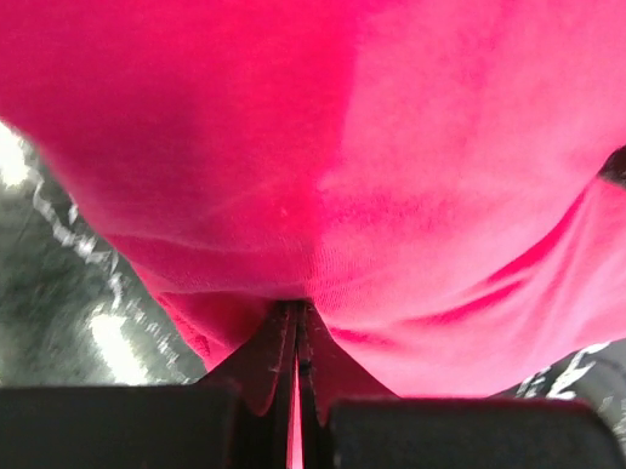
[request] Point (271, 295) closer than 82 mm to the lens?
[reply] no
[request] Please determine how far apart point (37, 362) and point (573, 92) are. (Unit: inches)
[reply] 6.5
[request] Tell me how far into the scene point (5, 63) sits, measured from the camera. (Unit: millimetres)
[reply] 84
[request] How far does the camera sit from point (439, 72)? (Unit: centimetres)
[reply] 11.2
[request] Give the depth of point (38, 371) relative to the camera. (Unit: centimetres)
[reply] 13.3
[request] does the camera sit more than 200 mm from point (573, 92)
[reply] no
